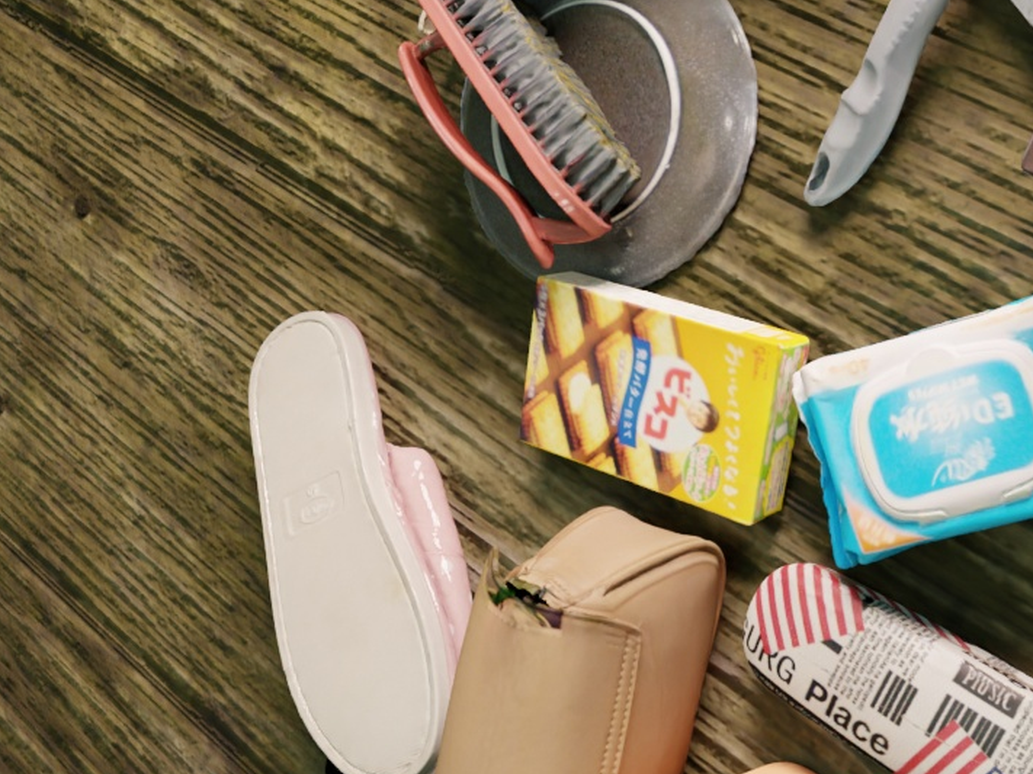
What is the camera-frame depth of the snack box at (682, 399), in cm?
63.5
